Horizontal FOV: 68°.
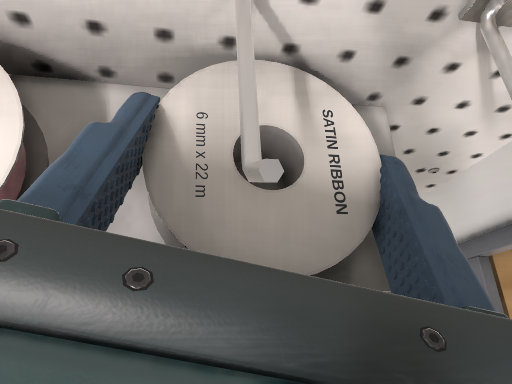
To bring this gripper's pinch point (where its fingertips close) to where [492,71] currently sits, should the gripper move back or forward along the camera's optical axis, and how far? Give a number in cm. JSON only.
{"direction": "forward", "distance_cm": 2.3}

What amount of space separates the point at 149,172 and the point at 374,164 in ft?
0.277

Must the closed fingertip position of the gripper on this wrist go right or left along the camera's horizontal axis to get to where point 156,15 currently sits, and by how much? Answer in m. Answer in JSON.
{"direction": "left", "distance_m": 0.041}

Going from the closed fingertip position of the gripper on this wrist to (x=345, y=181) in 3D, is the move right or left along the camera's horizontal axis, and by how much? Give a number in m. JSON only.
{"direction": "right", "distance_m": 0.029}

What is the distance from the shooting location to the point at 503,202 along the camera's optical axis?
1.368 ft

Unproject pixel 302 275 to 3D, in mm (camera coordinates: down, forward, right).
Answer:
(15, 69, 8)

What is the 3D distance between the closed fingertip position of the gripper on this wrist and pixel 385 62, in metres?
0.067

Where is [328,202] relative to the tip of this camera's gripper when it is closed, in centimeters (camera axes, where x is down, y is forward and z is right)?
(2.2, -1.6, 2.2)

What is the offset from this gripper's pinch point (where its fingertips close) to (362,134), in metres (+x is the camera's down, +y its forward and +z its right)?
(-0.005, -0.001, 0.038)

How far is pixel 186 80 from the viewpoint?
0.145 metres

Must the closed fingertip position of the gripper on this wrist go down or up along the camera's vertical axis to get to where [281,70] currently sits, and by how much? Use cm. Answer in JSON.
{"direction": "up", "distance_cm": 3.2}

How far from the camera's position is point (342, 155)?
0.145 meters

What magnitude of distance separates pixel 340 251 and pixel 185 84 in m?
0.084

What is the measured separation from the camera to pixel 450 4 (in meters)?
0.139

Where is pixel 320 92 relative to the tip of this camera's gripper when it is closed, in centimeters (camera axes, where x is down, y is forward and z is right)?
(-2.3, 0.4, 2.2)

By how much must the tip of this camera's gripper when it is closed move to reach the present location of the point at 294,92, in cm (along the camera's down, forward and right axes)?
(-2.2, 0.1, 1.1)

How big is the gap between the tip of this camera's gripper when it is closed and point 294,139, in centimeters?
1.2

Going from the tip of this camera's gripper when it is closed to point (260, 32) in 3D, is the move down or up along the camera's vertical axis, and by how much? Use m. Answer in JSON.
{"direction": "up", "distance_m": 0.044}

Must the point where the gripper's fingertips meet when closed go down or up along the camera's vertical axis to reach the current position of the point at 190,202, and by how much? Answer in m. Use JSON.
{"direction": "down", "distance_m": 0.021}

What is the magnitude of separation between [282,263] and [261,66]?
0.266ft
